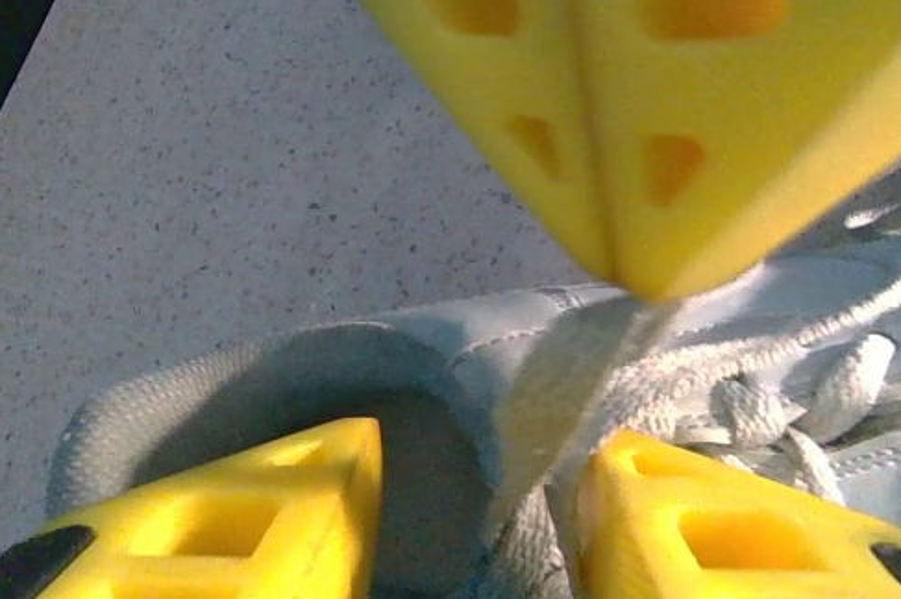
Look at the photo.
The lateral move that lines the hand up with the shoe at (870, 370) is 6 cm right.
